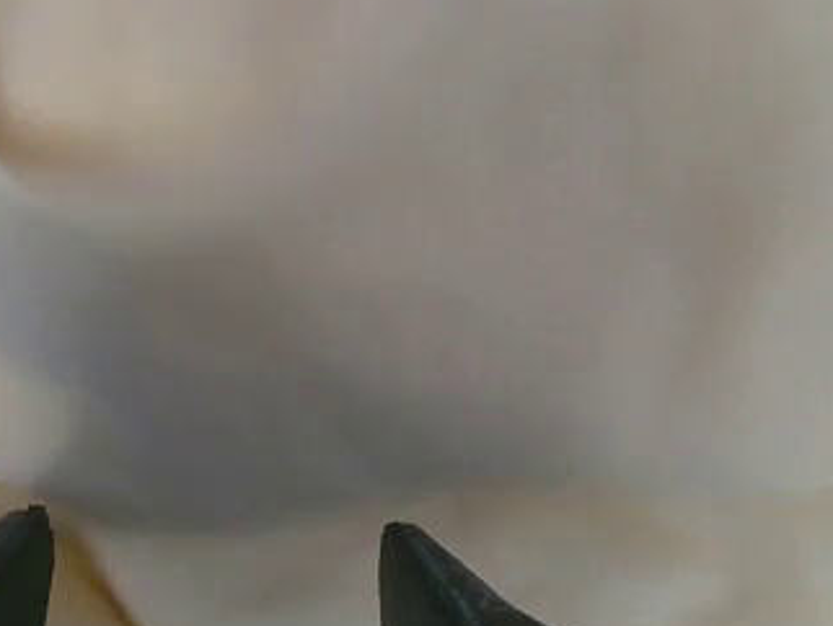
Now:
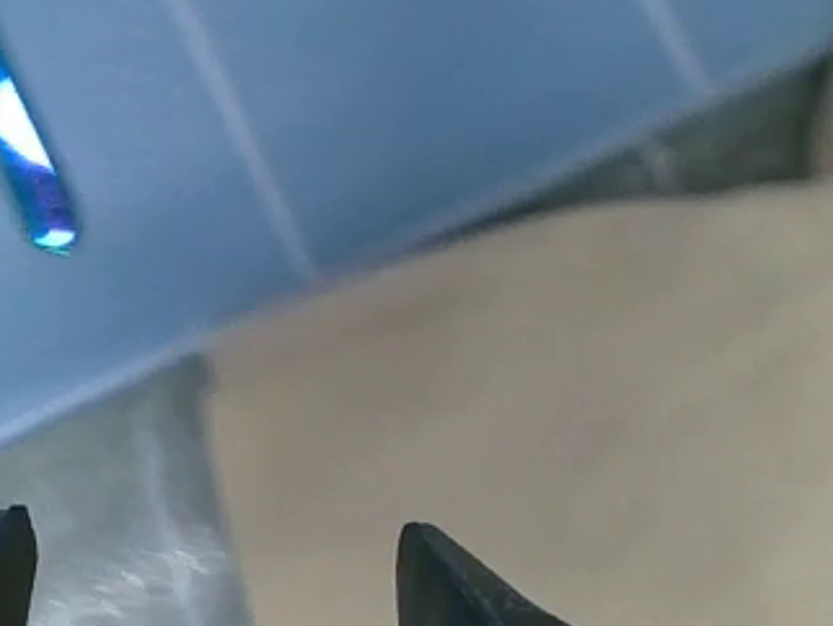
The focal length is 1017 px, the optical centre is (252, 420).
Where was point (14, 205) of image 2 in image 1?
out of view
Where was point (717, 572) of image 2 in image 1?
out of view
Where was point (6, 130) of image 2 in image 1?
out of view
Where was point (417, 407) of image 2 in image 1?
out of view
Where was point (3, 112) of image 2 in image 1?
out of view
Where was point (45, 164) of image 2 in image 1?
hidden
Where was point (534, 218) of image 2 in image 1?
out of view
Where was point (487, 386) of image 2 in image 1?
out of view
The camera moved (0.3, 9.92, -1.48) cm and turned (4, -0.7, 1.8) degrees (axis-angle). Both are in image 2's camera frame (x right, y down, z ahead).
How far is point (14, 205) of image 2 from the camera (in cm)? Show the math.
Match in image 1: out of view, so can't triangulate
Depth by eye ≈ 20.7 cm
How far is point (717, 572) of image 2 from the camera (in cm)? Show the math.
Match in image 1: out of view, so can't triangulate
Depth by eye ≈ 23.0 cm
